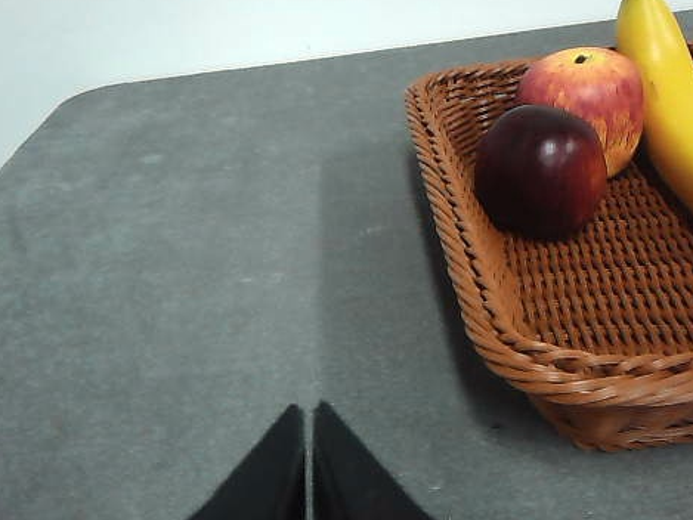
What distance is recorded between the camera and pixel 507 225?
35.3cm

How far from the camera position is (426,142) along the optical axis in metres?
0.358

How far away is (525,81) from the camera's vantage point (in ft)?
1.284

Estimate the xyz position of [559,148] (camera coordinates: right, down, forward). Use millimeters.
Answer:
(101, -53, 326)

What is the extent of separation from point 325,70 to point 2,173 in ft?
1.049

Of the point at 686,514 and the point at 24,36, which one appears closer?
the point at 686,514

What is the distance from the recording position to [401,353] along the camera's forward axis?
312 millimetres

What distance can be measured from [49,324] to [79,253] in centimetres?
7.3

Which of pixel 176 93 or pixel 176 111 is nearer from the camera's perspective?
pixel 176 111

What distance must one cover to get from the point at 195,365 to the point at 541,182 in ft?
0.616

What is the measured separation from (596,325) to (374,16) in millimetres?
483

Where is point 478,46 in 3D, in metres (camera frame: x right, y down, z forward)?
(0.131, -0.214, 0.682)

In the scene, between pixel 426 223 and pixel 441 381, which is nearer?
pixel 441 381

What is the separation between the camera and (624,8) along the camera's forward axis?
399 mm

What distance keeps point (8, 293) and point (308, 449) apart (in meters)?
0.230

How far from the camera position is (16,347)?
345 mm

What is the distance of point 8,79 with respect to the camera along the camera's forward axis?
2.272ft

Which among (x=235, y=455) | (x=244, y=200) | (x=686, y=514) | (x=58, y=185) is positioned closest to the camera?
(x=686, y=514)

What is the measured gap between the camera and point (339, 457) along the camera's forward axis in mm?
99

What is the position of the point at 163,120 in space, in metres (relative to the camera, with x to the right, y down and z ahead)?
(-0.171, -0.130, 0.617)

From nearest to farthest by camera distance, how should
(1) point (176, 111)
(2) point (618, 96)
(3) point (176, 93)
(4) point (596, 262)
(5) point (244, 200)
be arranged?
(4) point (596, 262) → (2) point (618, 96) → (5) point (244, 200) → (1) point (176, 111) → (3) point (176, 93)

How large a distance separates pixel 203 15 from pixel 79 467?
523 millimetres

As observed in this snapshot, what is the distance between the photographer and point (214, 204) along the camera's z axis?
45.7cm
